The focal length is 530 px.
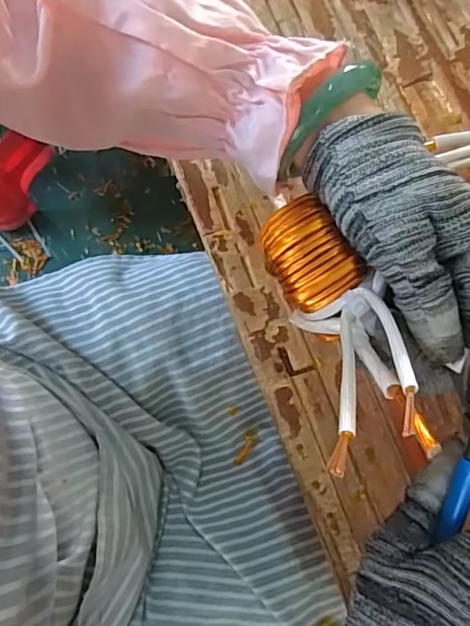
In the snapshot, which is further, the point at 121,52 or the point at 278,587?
the point at 278,587

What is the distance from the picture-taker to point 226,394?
469 millimetres

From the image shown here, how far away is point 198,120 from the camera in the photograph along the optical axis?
251 mm

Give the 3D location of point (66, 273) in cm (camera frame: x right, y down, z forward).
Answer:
(-15.5, -4.1, 50.0)

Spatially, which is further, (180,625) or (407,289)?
(180,625)

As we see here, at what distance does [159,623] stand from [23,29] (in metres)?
0.40

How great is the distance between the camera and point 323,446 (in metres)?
0.33

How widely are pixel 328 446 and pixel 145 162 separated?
100.5cm

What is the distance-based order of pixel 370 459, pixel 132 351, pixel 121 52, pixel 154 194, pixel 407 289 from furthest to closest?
pixel 154 194, pixel 132 351, pixel 370 459, pixel 121 52, pixel 407 289

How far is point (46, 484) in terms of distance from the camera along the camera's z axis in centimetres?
36.4

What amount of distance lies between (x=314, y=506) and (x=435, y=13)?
14.99 inches

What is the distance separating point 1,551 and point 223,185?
9.76 inches

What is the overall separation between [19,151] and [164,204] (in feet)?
0.99

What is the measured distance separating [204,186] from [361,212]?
184mm

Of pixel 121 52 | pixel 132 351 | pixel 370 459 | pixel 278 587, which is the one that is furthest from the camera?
pixel 132 351

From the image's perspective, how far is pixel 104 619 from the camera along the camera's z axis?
0.39 metres

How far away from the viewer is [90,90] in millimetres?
241

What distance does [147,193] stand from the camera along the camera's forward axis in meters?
1.17

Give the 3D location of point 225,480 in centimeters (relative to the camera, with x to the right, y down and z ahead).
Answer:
(-0.6, 14.0, 47.0)

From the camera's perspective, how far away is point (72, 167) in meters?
1.23

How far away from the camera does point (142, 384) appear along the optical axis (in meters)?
0.46

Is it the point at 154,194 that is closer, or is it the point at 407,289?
the point at 407,289

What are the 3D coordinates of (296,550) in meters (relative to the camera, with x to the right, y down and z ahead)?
(0.049, 0.179, 0.421)
